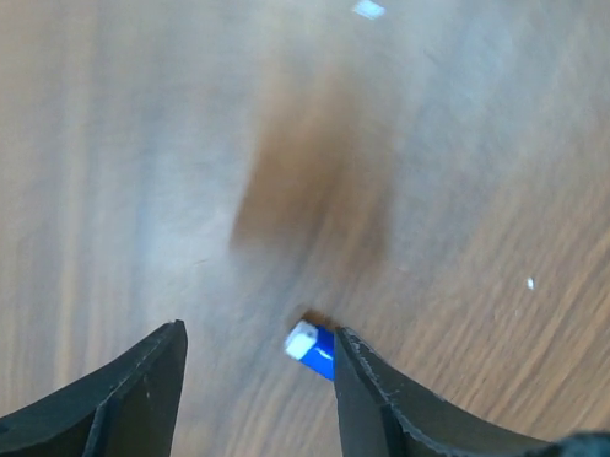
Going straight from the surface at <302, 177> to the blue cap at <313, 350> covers 2.6 inches.
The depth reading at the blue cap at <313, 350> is 7.2 inches.
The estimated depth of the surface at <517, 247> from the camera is 6.8 inches.
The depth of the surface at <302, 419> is 8.2 inches.
